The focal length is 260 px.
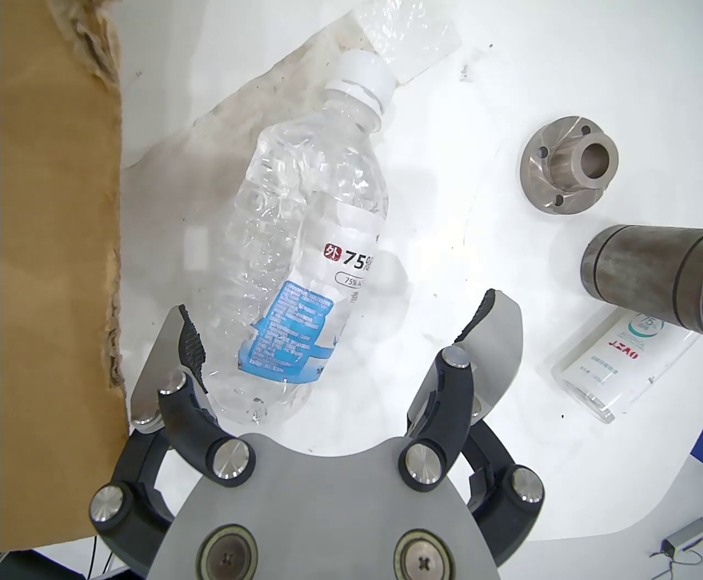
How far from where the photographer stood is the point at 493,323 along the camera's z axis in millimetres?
91

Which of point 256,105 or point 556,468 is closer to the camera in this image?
point 256,105

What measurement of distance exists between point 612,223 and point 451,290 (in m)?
0.121

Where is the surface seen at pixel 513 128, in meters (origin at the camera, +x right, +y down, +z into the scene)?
(0.108, -0.094, 0.152)

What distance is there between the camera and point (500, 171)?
157 millimetres

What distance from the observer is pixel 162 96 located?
0.490 ft

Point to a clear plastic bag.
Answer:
(409, 33)

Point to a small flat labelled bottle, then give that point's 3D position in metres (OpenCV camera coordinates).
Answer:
[620, 357], at (0.181, 0.046, 0.152)

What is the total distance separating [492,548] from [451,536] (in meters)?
0.019

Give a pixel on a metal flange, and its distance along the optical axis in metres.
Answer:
(571, 168), 0.133 metres

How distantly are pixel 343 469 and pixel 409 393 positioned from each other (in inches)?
5.78

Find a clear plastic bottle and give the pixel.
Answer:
(307, 219)

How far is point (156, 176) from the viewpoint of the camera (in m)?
0.159

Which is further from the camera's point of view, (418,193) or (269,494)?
(418,193)

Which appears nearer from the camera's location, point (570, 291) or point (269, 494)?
point (269, 494)

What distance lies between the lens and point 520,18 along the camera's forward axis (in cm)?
13.8

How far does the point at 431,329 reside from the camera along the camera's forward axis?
18.0cm

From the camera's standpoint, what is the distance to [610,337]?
0.165m

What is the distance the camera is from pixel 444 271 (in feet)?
0.562

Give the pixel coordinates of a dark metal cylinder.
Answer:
(642,274)

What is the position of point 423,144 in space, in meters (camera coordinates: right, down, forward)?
(0.052, -0.083, 0.155)

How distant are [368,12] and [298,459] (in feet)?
0.693
